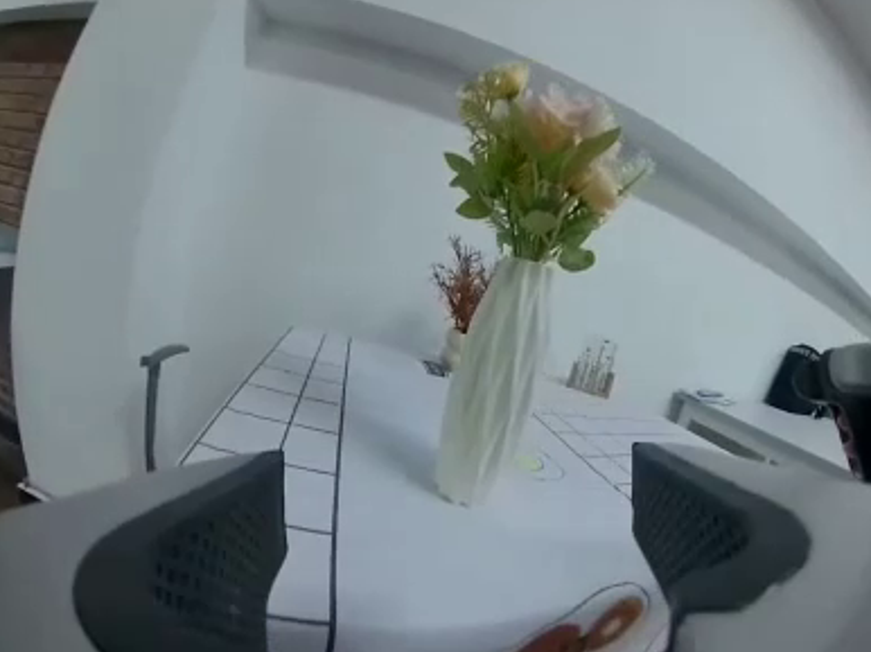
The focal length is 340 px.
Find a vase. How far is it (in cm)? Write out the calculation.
Position in the image: (490, 389)
Opposite edges: (456, 372), (533, 392)
Apparent size = sqrt((533 - 456)^2 + (392 - 372)^2) = 80 px
Physical size ≈ 6.2 cm
Depth = focal length * physical size / apparent size = 340 * 6.2 / 80 = 26.4 cm
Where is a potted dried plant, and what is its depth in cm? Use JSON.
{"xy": [461, 280], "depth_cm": 67.0}
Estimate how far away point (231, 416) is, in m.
0.27
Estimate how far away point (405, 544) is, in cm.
19.9
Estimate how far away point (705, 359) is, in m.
1.11
